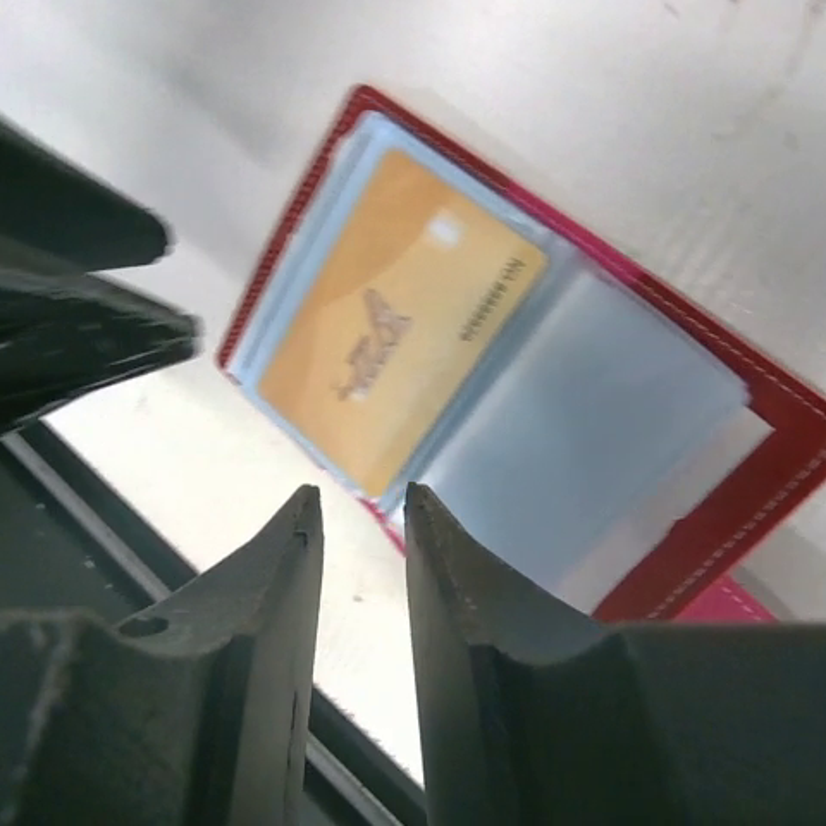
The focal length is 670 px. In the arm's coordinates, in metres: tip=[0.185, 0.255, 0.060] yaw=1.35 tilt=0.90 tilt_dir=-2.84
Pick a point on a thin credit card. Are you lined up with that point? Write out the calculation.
Thin credit card: at (424, 276)
Spot straight below the gripper: (451, 466)
Gap right in the image: about -0.008 m
Gap up in the image: about 0.053 m
Image right, in the arm's axes = (cos(yaw), sin(yaw)) = (cos(1.35), sin(1.35)) = (0.219, 0.976)
Image up, in the arm's axes = (-sin(yaw), cos(yaw)) = (-0.976, 0.219)
Move = gap right * image right + gap up * image up = -0.008 * (0.219, 0.976) + 0.053 * (-0.976, 0.219) = (-0.053, 0.004) m
New position = tip + move = (0.185, 0.255) + (-0.053, 0.004) = (0.132, 0.259) m
Distance to move = sqrt((-0.053)^2 + 0.004^2) = 0.053 m
Lined up (within 0.02 m)? 0.053 >= 0.02, so no
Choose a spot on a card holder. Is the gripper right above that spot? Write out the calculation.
Card holder: at (434, 331)
Spot straight below the gripper: (451, 466)
Gap right in the image: about -0.005 m
Gap up in the image: about 0.038 m
Image right, in the arm's axes = (cos(yaw), sin(yaw)) = (cos(1.35), sin(1.35)) = (0.219, 0.976)
Image up, in the arm's axes = (-sin(yaw), cos(yaw)) = (-0.976, 0.219)
Move = gap right * image right + gap up * image up = -0.005 * (0.219, 0.976) + 0.038 * (-0.976, 0.219) = (-0.038, 0.003) m
New position = tip + move = (0.185, 0.255) + (-0.038, 0.003) = (0.147, 0.258) m
Distance to move = sqrt((-0.038)^2 + 0.003^2) = 0.038 m
Lined up (within 0.02 m)? 0.038 >= 0.02, so no
